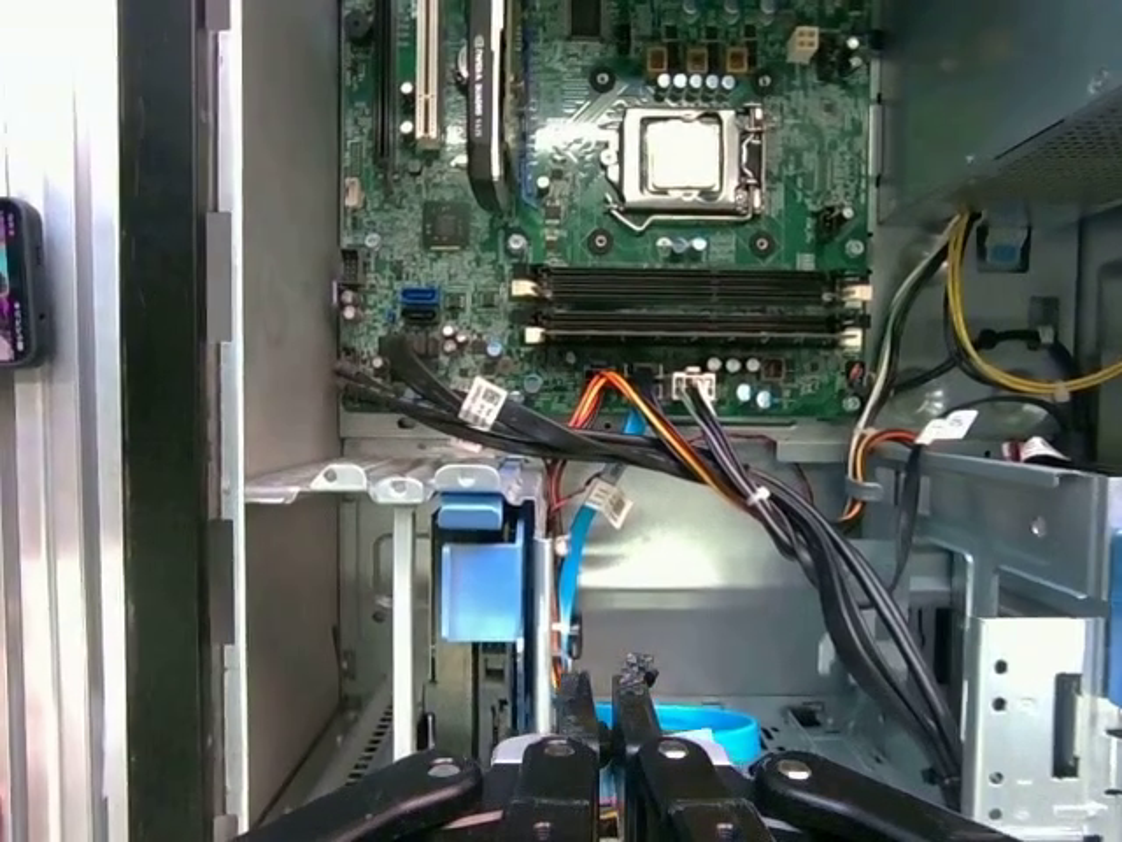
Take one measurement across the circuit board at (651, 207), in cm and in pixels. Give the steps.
Physical size: about 24.3 cm
Edge pixels: (342, 203), (866, 211)
Apparent size = sqrt((866 - 342)^2 + (211 - 203)^2) = 524 px
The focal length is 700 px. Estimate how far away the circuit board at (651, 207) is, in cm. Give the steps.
Depth = focal length * physical size / apparent size = 700 * 24.3 / 524 = 32.5 cm
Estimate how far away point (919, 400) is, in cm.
33.3
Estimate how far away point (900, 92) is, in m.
0.31
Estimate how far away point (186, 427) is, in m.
0.17
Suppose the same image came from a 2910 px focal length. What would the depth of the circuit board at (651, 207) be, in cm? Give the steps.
Depth = focal length * physical size / apparent size = 2910 * 24.3 / 524 = 134.9 cm
